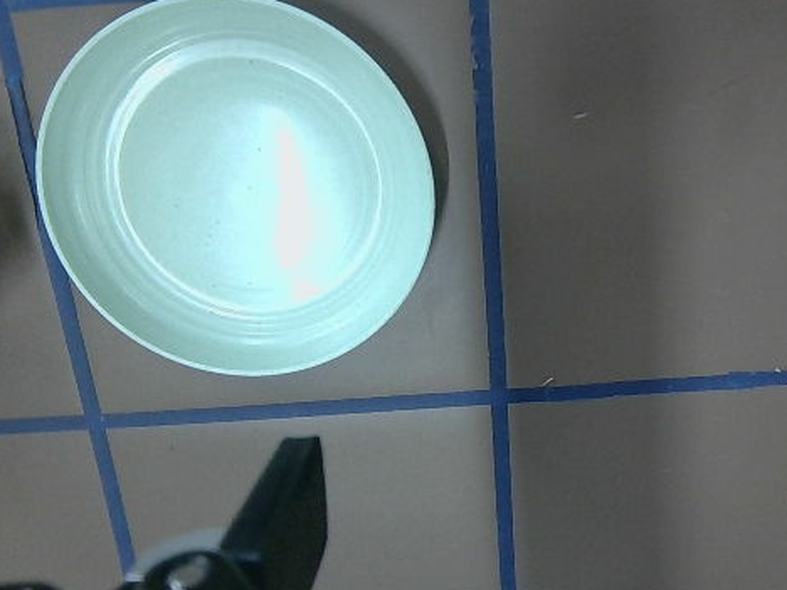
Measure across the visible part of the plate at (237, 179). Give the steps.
True size ~ 19.7 cm
Opposite edges: (37, 184), (431, 184)
Size in pixels = 431 - 37 = 394 px
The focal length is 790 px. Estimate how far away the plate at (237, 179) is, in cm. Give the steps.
Distance from the camera = focal length * true size / size in pixels = 790 * 19.7 / 394 = 39.5 cm
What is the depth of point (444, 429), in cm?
47.6
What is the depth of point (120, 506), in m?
0.486
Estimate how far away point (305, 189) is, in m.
0.420
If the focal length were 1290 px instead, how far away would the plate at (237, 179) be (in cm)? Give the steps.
Distance from the camera = focal length * true size / size in pixels = 1290 * 19.7 / 394 = 64.5 cm
